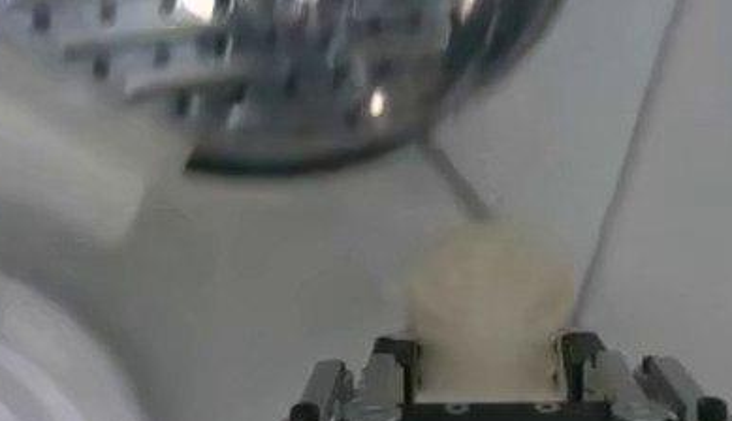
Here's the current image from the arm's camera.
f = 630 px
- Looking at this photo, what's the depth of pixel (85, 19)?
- 0.279 meters.
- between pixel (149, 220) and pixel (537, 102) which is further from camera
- Pixel (537, 102).
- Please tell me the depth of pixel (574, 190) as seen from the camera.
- 0.500 meters.
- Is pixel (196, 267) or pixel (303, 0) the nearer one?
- Pixel (303, 0).
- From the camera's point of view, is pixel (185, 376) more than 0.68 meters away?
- No.
